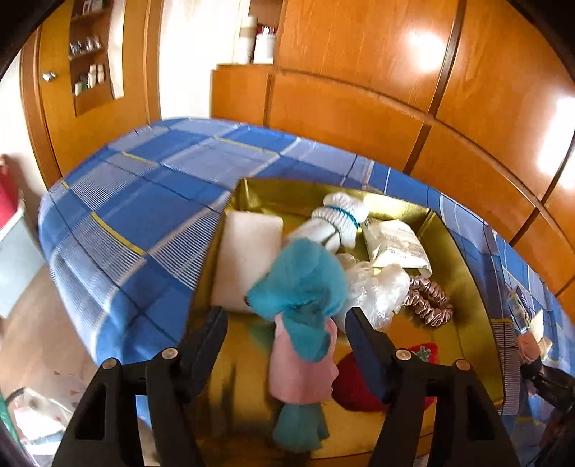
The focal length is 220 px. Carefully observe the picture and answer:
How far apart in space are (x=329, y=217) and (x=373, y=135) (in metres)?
0.347

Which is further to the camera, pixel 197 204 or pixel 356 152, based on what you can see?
pixel 356 152

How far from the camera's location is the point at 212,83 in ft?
1.828

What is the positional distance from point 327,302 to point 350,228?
0.352ft

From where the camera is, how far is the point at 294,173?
359mm

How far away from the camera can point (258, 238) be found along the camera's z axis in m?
0.199

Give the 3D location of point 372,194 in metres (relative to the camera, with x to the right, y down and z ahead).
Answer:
(0.110, -0.072, 0.259)

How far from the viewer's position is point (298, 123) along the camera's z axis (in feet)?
1.606

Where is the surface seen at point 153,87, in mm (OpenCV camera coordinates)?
(-975, -1212, 1073)

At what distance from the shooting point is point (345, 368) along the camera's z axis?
0.154 m

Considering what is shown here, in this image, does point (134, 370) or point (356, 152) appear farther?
point (356, 152)

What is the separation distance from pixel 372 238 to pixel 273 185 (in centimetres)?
13.1

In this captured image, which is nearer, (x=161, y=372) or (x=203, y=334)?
(x=161, y=372)

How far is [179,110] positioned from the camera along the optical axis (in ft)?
3.975

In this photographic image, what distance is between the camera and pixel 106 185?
288 millimetres

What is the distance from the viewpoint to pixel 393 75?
1.008ft

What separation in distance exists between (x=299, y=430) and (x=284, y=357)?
52 mm

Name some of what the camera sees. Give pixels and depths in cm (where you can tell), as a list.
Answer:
- pink scrunchie (429,302): 21.0 cm
- paper packet (395,244): 22.7 cm
- gold-lined box (464,259): 20.0 cm
- clear plastic bag (374,287)
